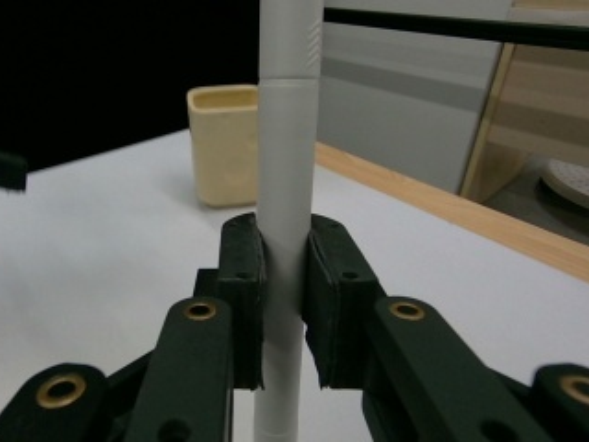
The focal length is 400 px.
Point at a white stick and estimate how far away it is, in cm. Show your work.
Pixel: (288, 209)
Edge pixels: (259, 219), (310, 222)
Apparent span = √((310 − 259)² + (222 − 219)²) = 51 px
Actual span ≈ 1.1 cm
Distance = focal length × actual span ÷ apparent span = 400 × 1.1 ÷ 51 = 8.6 cm
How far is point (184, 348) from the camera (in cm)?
5.6
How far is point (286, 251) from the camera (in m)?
0.082
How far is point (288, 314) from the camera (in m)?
0.088
